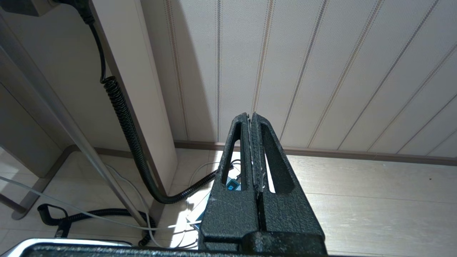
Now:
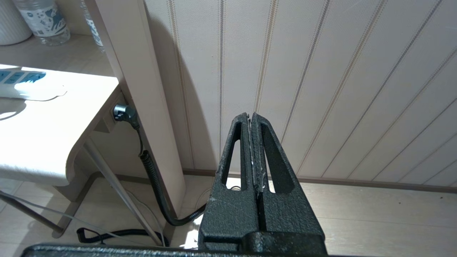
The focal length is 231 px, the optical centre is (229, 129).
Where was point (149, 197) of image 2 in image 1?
[134, 173]
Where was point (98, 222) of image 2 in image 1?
[72, 200]
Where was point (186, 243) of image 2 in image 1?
[178, 224]
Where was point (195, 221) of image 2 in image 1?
[188, 200]
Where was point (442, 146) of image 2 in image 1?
out of view
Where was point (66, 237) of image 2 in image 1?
[30, 219]
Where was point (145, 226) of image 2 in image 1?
[124, 200]
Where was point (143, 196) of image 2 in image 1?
[127, 171]
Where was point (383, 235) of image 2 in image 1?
[415, 215]
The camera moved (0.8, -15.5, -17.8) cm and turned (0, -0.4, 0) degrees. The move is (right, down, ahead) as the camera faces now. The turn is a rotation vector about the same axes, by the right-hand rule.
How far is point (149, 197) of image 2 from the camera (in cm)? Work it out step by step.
Same point in image 1: (134, 173)
Lens distortion: small
Corrected for the turn = (134, 173) rotated by (0, 0.4, 0) degrees = (136, 173)
Parallax in y = 173 - 197 = -24 px
Pixels from centre = 173 - 129 = 44 px
Depth = (focal length * move down - pixels from centre * move ahead) / parallax = (231 * (-15.5) - 44 * (-17.8)) / (-24) = (-3580.5 - (-783.2)) / (-24) = -2797.3 / (-24) = 116.6 cm
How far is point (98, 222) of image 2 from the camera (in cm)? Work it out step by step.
Same point in image 1: (72, 200)
Lens distortion: small
Corrected for the turn = (72, 200) rotated by (0, 0.4, 0) degrees = (74, 200)
Parallax in x = 74 - 98 = -24 px
Pixels from centre = 74 - 229 = -155 px
Depth = (focal length * move right - pixels from centre * move ahead) / parallax = (231 * 0.8 - (-155) * (-17.8)) / (-24) = (184.8 - 2759) / (-24) = -2574.2 / (-24) = 107.3 cm
